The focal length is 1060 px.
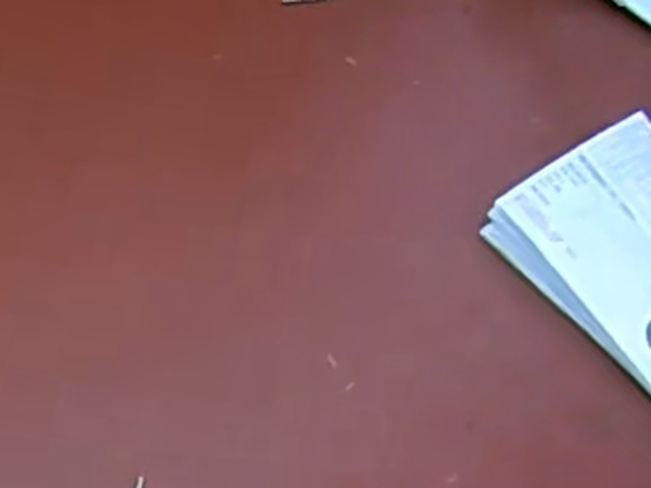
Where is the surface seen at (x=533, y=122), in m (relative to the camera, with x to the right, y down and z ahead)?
(0.165, -0.097, 0.861)

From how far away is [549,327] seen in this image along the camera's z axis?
29.92 inches

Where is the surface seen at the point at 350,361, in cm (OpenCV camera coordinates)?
(1.7, 8.0, 73.0)

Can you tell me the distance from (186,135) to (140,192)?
6.1 centimetres

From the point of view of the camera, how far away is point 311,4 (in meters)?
0.88

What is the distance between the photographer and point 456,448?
0.71m

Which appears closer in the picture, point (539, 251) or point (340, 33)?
point (539, 251)

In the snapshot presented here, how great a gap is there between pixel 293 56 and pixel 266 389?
0.960 ft

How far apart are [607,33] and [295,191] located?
1.083 feet

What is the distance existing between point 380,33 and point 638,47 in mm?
223

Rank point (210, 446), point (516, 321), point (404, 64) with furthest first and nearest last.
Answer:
1. point (404, 64)
2. point (516, 321)
3. point (210, 446)

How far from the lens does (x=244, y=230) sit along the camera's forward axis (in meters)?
0.76

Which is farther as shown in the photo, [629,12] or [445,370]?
[629,12]

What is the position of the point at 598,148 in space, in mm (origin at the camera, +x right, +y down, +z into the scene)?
(206, -72, 819)

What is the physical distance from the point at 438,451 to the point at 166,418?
0.18m

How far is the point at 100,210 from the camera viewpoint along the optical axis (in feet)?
2.55

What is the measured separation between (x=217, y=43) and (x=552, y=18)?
0.960 ft

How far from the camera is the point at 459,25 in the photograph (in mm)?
898

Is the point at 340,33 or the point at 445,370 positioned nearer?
the point at 445,370

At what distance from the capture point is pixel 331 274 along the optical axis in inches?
29.66

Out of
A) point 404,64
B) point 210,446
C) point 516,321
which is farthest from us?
point 404,64

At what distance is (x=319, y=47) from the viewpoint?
86.6 cm

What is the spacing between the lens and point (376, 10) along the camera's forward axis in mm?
887
